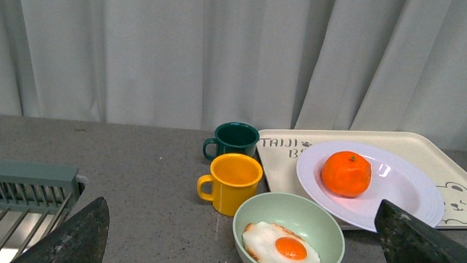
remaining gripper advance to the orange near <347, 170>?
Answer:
33.3 centimeters
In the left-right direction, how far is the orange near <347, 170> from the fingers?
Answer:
20.2 centimeters right
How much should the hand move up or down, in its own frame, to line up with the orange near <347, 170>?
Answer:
20.6 centimeters down
